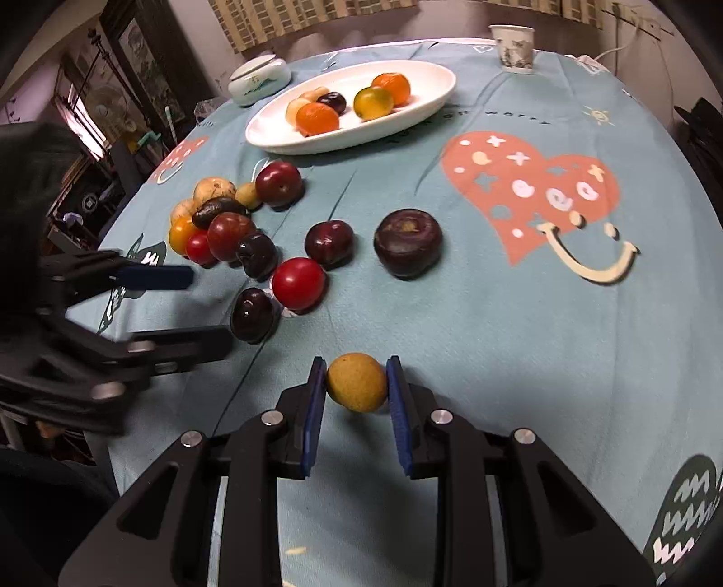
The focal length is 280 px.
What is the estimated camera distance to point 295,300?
154mm

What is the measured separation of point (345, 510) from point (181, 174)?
47.9 cm

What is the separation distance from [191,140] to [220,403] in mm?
545

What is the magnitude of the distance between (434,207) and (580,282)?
0.11m

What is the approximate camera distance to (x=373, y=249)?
0.18m

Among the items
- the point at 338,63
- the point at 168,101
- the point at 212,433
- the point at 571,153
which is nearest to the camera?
the point at 212,433

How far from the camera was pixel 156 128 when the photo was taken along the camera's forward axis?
1282mm

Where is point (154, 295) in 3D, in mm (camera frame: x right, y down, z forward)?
(-203, 0, 224)

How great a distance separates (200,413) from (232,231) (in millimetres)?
130

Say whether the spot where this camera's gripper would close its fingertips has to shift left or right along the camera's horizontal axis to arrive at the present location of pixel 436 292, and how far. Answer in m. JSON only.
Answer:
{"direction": "right", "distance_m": 0.043}

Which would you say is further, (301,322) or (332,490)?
(301,322)

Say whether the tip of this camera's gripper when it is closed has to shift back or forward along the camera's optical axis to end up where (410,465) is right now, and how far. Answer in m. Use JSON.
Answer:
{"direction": "back", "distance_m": 0.067}

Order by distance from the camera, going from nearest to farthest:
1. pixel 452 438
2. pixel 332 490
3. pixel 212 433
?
pixel 452 438 < pixel 332 490 < pixel 212 433

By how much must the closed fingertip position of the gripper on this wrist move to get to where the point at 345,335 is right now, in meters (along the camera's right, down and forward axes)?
(-0.008, -0.014, 0.024)

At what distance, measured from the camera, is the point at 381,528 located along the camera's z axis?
0.10m

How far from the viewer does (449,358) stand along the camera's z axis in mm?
131

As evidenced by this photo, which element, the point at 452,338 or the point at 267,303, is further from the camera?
the point at 267,303

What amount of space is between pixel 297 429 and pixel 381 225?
0.12 meters

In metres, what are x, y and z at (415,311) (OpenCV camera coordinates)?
(0.031, 0.009, 0.148)

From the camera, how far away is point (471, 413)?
11.4 cm

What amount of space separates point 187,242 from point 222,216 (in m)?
0.05

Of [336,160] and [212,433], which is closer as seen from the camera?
[212,433]

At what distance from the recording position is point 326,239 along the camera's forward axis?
0.16m

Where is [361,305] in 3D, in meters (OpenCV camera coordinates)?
(0.002, 0.006, 0.160)

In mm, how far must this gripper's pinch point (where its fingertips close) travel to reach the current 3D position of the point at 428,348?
37

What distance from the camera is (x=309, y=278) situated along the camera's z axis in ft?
0.51

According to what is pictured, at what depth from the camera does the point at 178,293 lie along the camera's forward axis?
0.698ft
